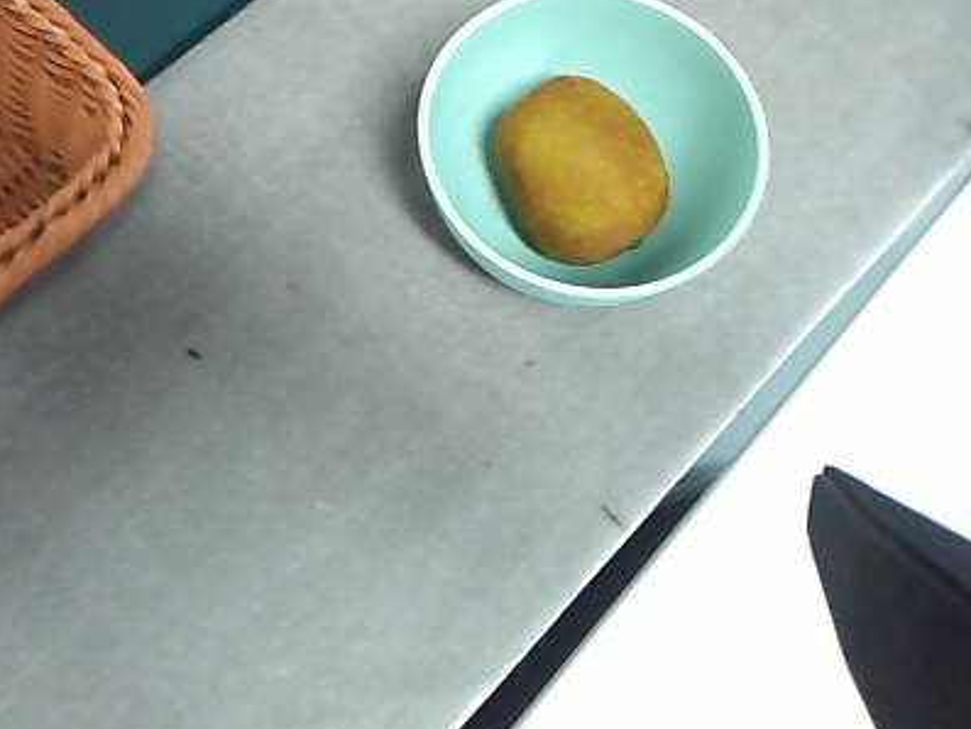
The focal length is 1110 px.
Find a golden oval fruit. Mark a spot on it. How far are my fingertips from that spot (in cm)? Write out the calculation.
Where the fingertips would meet: at (412, 504), depth ≈ 12.3 cm
Golden oval fruit: at (578, 167), depth ≈ 38.8 cm
Forward = object depth - fingertip depth = 38.8 - 12.3 = 26.5 cm
Right of the fingertips ≈ 6.0 cm
Down from the fingertips ≈ -5.4 cm
Distance = √(forward² + right² + down²) = √(26.5² + 6.0² + (-5.4)²) = 27.7 cm
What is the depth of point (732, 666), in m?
0.37
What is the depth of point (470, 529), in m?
0.38
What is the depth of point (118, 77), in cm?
37.1
